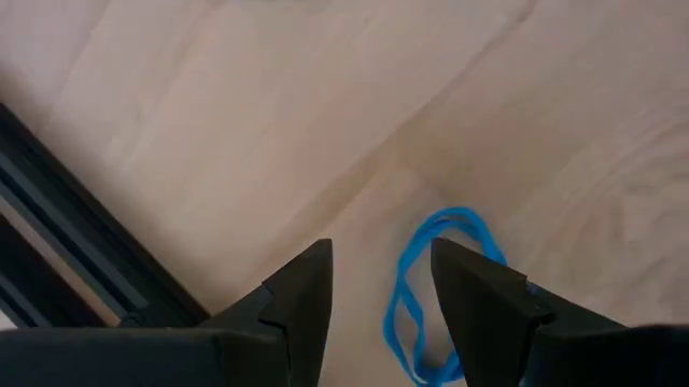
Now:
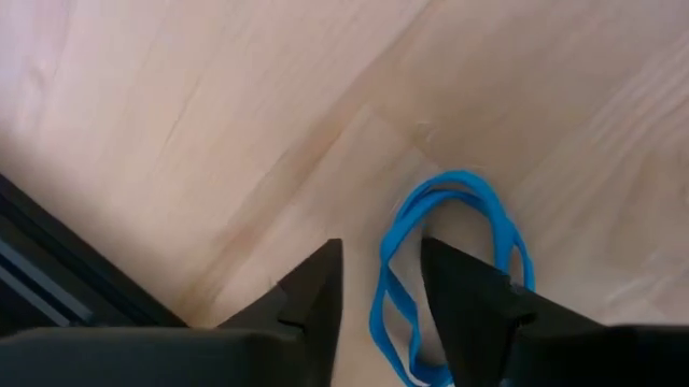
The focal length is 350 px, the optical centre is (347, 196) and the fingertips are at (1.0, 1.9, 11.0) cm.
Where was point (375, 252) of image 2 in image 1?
[393, 267]
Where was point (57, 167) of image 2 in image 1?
[133, 187]
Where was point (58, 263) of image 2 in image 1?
[124, 262]
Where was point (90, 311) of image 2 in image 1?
[147, 301]
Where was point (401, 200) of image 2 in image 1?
[415, 228]
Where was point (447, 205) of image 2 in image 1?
[451, 233]
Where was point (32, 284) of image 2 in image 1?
[100, 276]
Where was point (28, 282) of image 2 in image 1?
[97, 274]
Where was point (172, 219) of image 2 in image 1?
[222, 237]
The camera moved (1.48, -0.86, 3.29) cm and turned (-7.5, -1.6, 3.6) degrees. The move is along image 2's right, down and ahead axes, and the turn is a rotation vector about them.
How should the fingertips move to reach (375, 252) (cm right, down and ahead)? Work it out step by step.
Match in image 1: (393, 267)
Lens distortion: small
Corrected for the turn = (393, 267) rotated by (7.5, 1.6, -3.6) degrees = (405, 217)
Shift in y = 217 - 252 = -35 px
Pixels from centre = 217 - 196 = 21 px
Depth = (focal length × move down - pixels from centre × move ahead) / shift = (350 × (-0.86) - 21 × 3.29) / (-35) = (-301 - 69.09) / (-35) = -370.09 / (-35) = 10.6 cm
Right of the camera = (x - centre x) × depth / focal length = (375 - 347) × 10.6 / 350 = 0.8 cm
Down from the camera = (y - centre y) × depth / focal length = (252 - 196) × 10.6 / 350 = 1.7 cm
From the fingertips = (right, down, depth) - fingertips = (0.8, 1.7, 10.6) - (1.0, 1.9, 11.0) = (-0.2, -0.2, -0.4) cm
Between the fingers? yes
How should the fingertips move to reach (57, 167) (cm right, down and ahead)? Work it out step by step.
Match in image 1: (133, 187)
Lens distortion: small
Corrected for the turn = (133, 187) rotated by (7.5, 1.6, -3.6) degrees = (143, 154)
Shift in x = 143 - 57 = 86 px
Pixels from centre = 143 - 347 = -204 px
Depth = (focal length × move right - pixels from centre × move ahead) / shift = (350 × 1.48 - (-204) × 3.29) / 86 = (518 - (-671.16)) / 86 = 1189.16 / 86 = 13.8 cm
Right of the camera ≈ -11.6 cm
Down from the camera ≈ -1.2 cm
From the fingertips = (right, down, depth) - fingertips = (-11.6, -1.2, 13.8) - (1.0, 1.9, 11.0) = (-12.6, -3.1, 2.8) cm
Between the fingers? no
